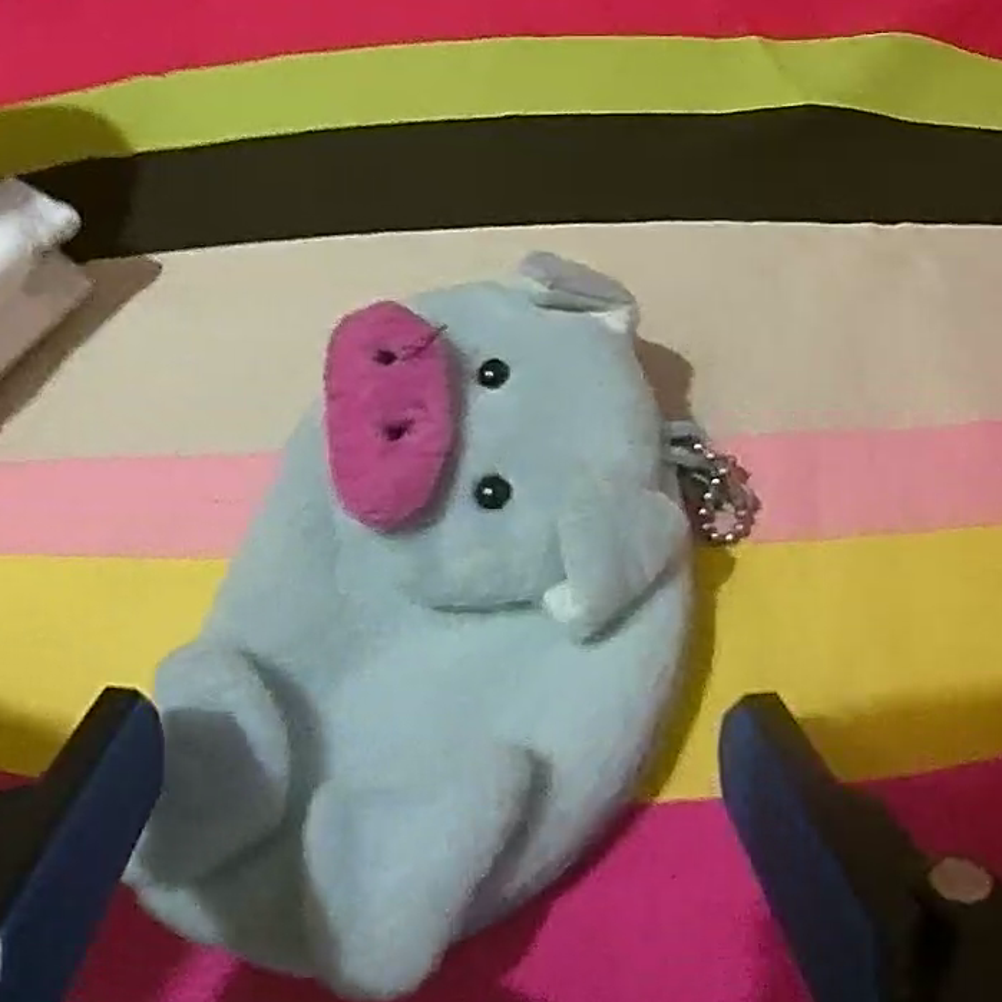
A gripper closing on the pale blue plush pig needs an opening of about 7.1 centimeters.
